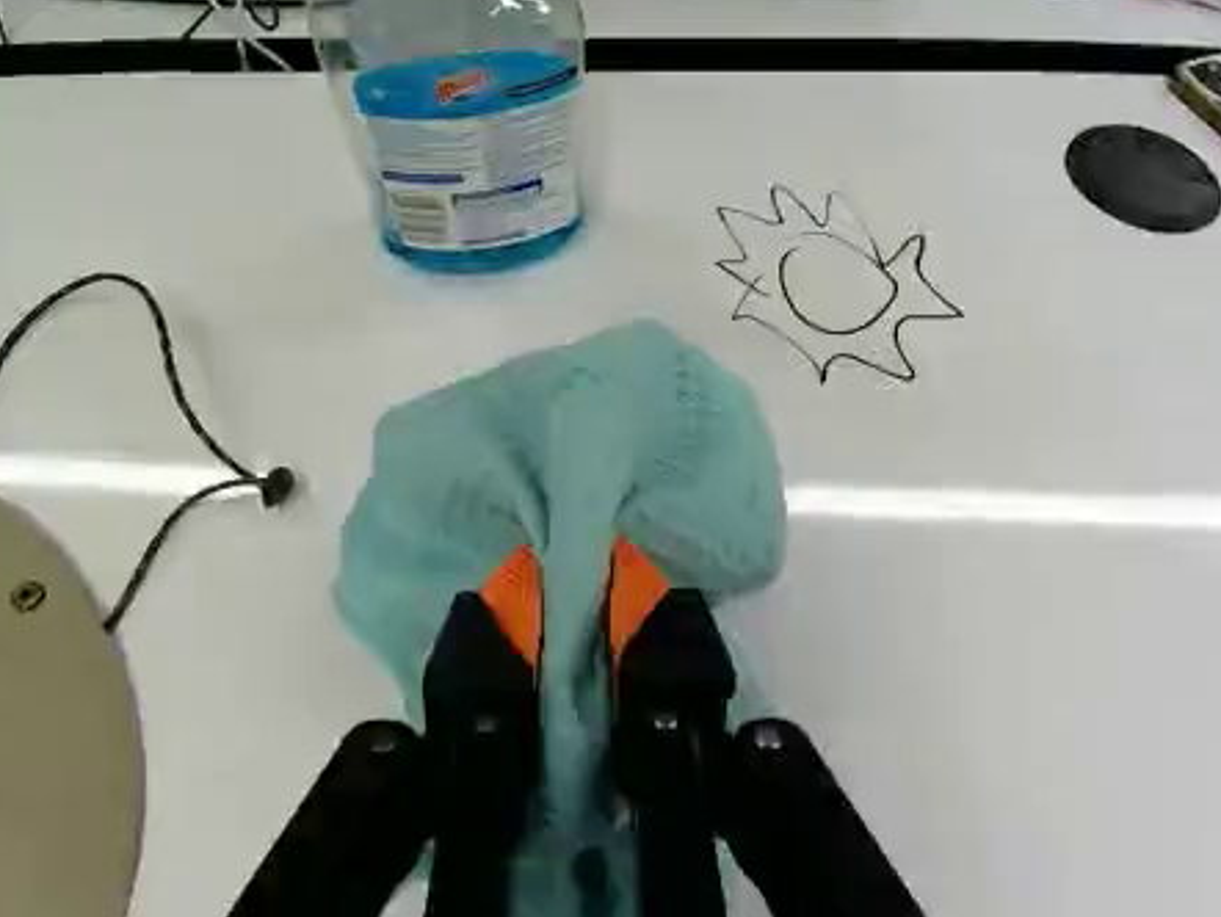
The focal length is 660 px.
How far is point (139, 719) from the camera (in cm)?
26.1
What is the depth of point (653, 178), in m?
0.39
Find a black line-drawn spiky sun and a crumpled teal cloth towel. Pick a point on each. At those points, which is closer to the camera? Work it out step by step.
Black line-drawn spiky sun: pixel (835, 283), depth ≈ 35.6 cm
Crumpled teal cloth towel: pixel (570, 435), depth ≈ 15.6 cm
Comparison: 15.6 < 35.6
Closer: crumpled teal cloth towel
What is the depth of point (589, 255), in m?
0.36
